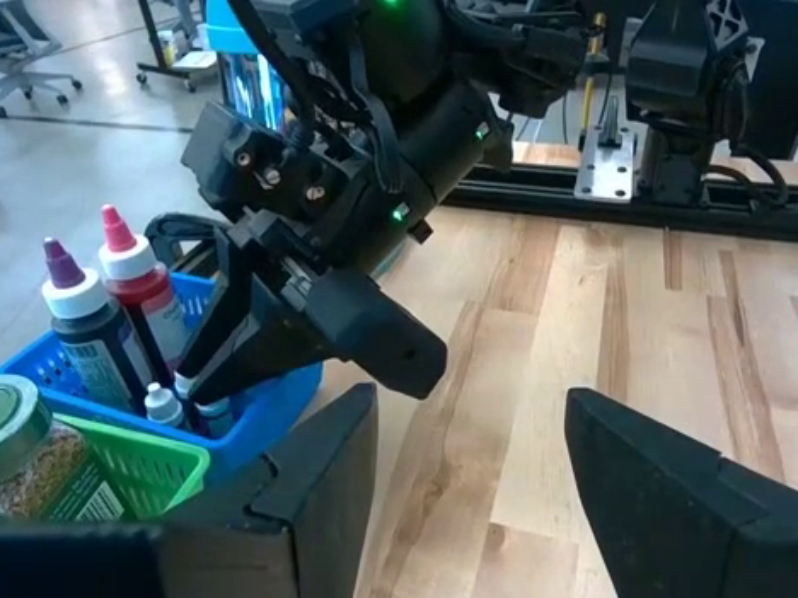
Question: Would an on-camera flash light the small red bottle at column 138, row 281 more strongly than the green-lidded jar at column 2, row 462?
Answer: no

Question: Would the green-lidded jar take up less of the picture if it were relocated to the white cap at column 74, row 300's position?
Answer: yes

